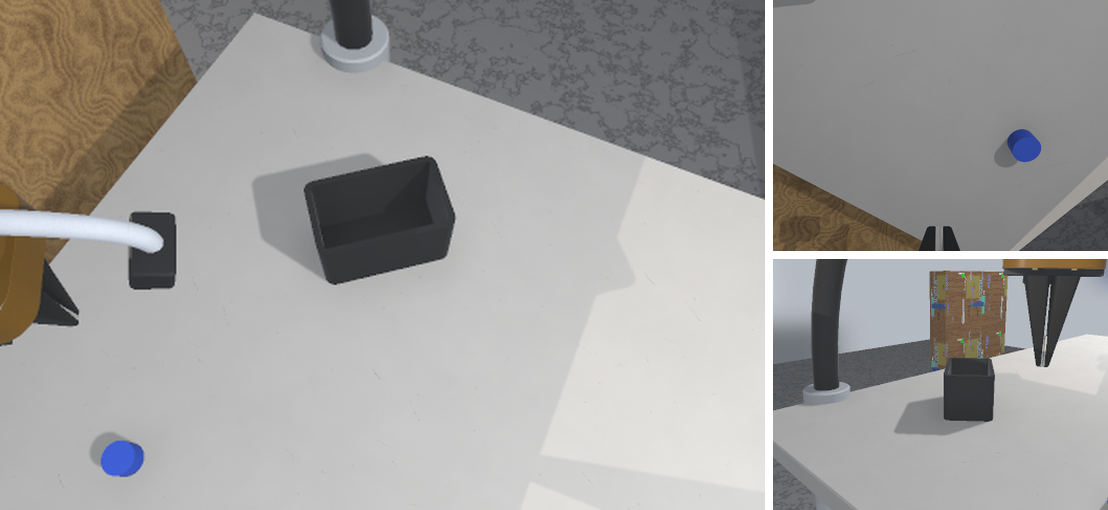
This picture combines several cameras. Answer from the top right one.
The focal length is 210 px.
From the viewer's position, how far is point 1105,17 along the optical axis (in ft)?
0.639

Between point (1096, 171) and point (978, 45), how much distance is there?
0.211 m

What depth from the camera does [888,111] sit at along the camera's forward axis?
233 mm

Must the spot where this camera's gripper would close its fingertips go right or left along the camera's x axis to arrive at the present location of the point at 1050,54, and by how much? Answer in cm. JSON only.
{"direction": "right", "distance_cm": 10.9}

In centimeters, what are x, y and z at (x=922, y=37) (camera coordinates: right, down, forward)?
(-1.8, -8.5, 20.4)

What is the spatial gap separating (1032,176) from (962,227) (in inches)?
4.74

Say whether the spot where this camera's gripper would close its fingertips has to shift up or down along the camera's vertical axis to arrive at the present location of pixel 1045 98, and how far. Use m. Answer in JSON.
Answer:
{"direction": "up", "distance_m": 0.083}

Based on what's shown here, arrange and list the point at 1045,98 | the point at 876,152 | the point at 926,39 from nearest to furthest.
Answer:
the point at 926,39 < the point at 1045,98 < the point at 876,152

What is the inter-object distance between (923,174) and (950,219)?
0.082 metres

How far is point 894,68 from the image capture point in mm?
215

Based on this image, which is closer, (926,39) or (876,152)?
(926,39)

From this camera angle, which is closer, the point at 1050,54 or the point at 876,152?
the point at 1050,54

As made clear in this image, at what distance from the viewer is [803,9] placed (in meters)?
0.196

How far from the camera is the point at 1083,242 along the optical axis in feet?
4.931

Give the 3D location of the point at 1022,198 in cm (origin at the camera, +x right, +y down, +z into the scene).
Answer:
(10.6, 9.6, 27.6)

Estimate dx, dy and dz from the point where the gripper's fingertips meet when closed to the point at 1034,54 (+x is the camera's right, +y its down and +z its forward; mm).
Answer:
(94, -123, 99)

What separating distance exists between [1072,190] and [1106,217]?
1.574m

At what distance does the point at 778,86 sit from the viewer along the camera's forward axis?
0.736 feet

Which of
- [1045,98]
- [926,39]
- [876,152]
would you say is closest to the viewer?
[926,39]

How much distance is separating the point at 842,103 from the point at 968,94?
0.448ft

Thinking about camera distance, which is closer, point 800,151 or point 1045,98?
point 1045,98

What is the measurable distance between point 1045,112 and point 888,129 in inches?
6.90

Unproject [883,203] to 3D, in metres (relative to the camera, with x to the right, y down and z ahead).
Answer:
(-0.076, 0.104, 0.282)

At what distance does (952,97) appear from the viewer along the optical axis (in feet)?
0.740

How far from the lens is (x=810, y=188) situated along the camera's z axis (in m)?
0.488

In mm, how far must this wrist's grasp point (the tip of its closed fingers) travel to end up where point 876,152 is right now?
165

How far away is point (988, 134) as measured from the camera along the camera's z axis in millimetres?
241
